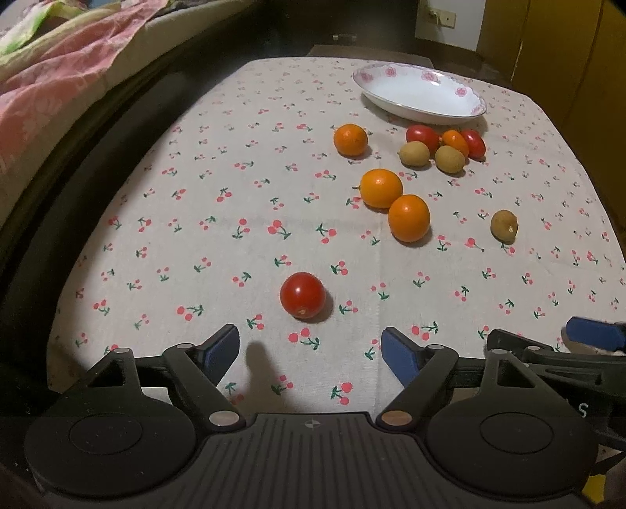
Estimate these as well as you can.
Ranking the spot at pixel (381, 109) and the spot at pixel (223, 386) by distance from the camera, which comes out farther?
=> I think the spot at pixel (381, 109).
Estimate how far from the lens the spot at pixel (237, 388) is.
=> The camera is 16.6 cm from the spot at pixel (237, 388).
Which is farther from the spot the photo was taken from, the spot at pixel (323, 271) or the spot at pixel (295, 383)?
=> The spot at pixel (323, 271), I'd say.
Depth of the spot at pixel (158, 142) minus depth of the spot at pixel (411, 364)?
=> By about 20.4 cm.
